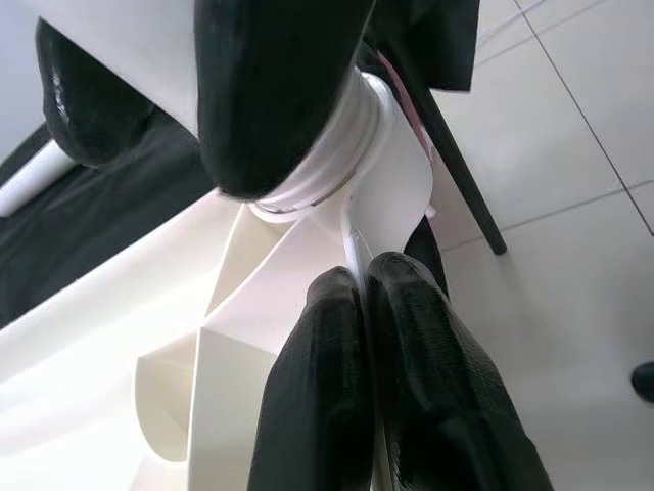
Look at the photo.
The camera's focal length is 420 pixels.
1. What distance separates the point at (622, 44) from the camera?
approximately 90.4 centimetres
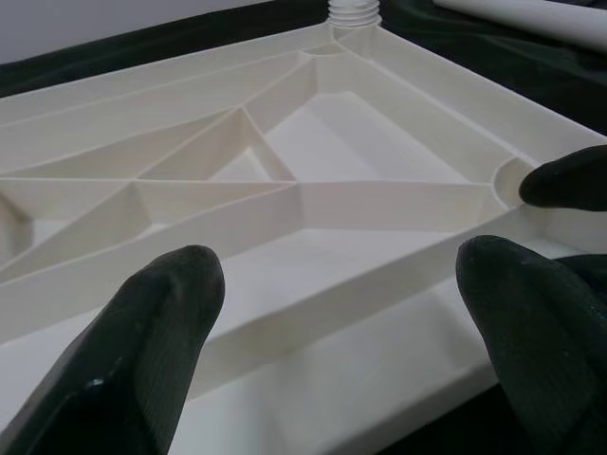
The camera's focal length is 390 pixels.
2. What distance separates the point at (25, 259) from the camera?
approximately 17.1 centimetres
